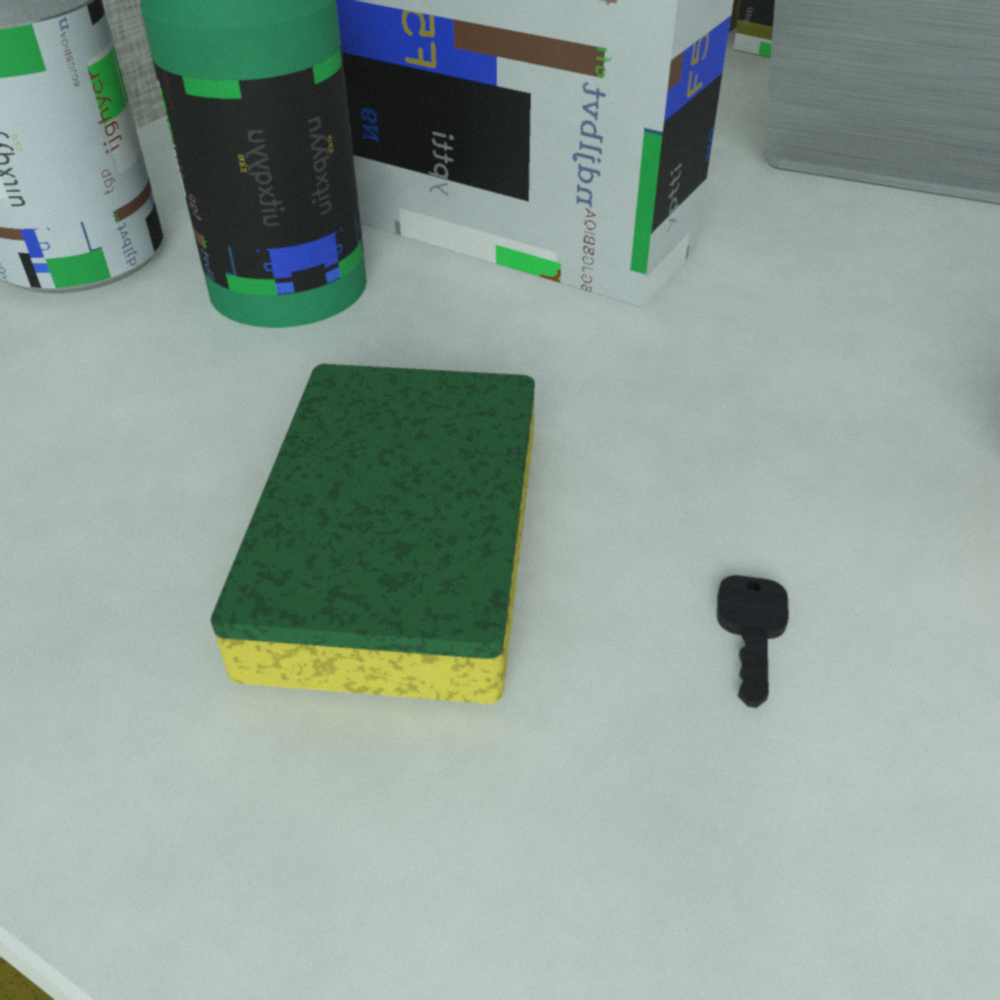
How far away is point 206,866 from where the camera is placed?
0.731 feet

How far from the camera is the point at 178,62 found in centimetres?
32.2

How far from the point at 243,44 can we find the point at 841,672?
0.879ft

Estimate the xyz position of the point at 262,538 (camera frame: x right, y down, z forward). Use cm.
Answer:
(-6.5, 1.1, 26.4)

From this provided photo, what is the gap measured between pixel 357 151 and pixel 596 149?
0.389 ft

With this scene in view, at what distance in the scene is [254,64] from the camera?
319 millimetres

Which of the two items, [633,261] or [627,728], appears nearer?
[627,728]

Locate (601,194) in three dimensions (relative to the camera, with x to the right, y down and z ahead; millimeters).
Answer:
(39, -118, 375)

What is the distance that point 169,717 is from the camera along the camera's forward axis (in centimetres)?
25.3

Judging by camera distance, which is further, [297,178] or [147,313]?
[147,313]

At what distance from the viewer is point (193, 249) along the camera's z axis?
434 millimetres

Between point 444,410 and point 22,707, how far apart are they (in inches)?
5.73

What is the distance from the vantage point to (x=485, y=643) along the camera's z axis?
0.237 meters

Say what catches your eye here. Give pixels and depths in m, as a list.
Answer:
- sponge (386, 538): 0.264 m

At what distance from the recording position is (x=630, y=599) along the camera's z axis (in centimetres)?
28.2

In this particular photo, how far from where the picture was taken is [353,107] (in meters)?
0.412

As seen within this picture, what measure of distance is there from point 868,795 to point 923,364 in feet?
0.637

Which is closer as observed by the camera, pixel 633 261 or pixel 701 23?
pixel 701 23
